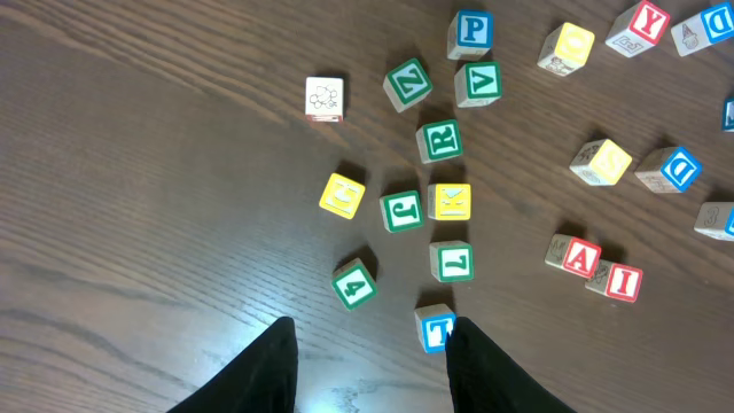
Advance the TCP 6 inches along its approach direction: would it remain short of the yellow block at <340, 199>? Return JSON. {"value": true}
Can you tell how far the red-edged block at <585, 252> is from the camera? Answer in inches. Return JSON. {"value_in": 12.7}
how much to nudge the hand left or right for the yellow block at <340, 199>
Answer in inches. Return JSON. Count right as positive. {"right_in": -0.9}
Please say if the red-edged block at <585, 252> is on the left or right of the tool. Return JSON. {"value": "right"}
